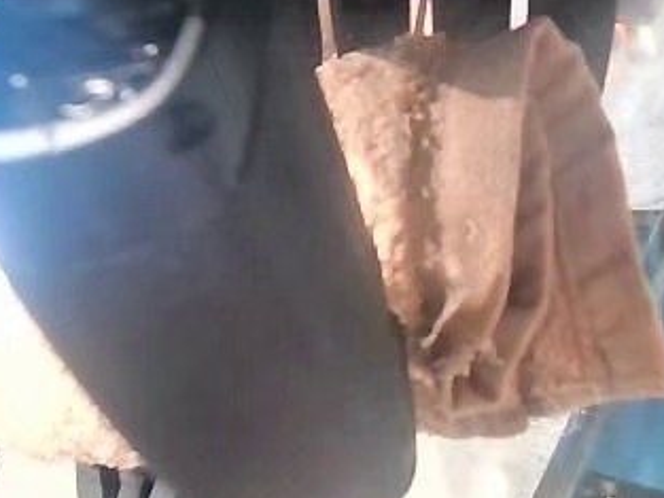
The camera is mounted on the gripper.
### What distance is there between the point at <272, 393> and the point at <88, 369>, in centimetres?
About 1.8 centimetres, straight-line.

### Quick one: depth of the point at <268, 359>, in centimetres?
About 6.8 centimetres.

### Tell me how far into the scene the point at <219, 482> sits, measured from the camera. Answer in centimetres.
Estimated at 8.2 centimetres.

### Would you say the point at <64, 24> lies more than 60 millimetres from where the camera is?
nope

